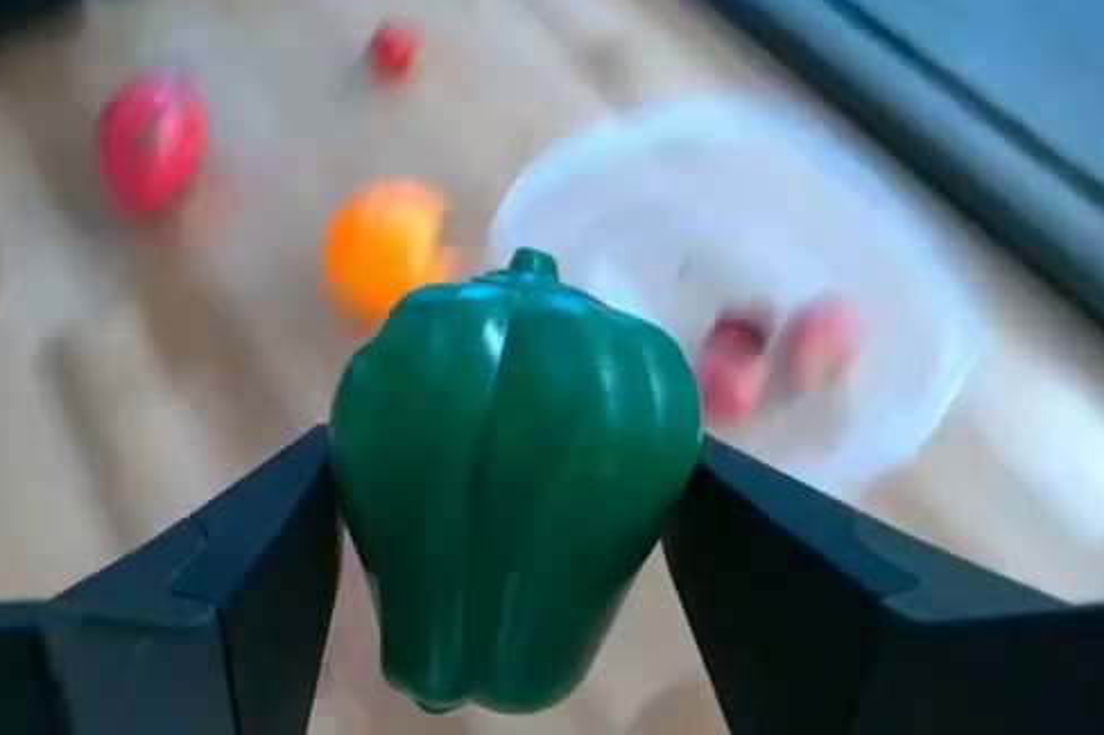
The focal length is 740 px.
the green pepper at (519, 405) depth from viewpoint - 8 centimetres
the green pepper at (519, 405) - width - 4 centimetres
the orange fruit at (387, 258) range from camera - 30 centimetres
